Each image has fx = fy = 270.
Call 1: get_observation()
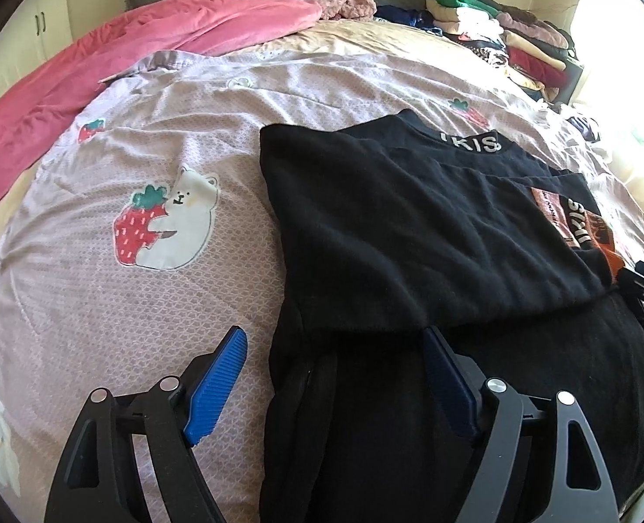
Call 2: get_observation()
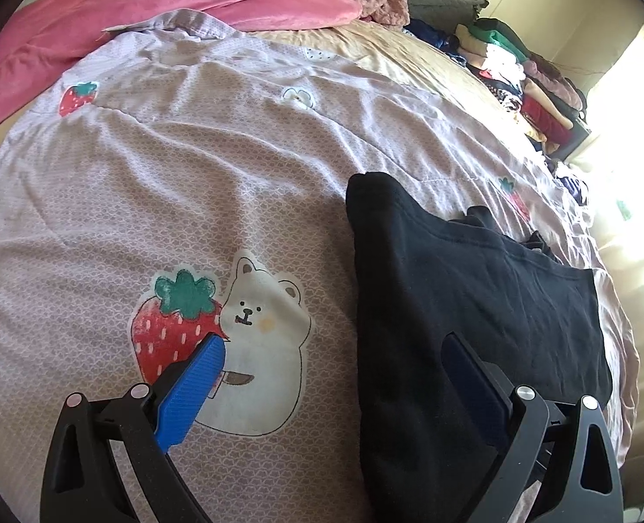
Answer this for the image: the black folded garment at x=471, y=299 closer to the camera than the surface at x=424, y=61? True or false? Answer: True.
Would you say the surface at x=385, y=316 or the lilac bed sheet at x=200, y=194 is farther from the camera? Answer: The lilac bed sheet at x=200, y=194.
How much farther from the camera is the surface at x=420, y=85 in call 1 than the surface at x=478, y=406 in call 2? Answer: 24.2cm.
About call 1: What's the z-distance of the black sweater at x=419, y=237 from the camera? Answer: ~13.8cm.
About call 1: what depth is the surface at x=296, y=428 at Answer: ~9.3cm.
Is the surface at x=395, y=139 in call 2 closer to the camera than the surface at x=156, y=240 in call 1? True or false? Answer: False.
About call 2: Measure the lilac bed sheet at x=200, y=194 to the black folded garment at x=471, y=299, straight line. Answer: ~17.6cm.
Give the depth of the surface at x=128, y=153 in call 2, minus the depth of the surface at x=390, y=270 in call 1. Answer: 2.3cm.
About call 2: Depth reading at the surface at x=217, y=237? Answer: ~13.7cm.
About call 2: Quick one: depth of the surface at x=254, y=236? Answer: ~14.1cm.
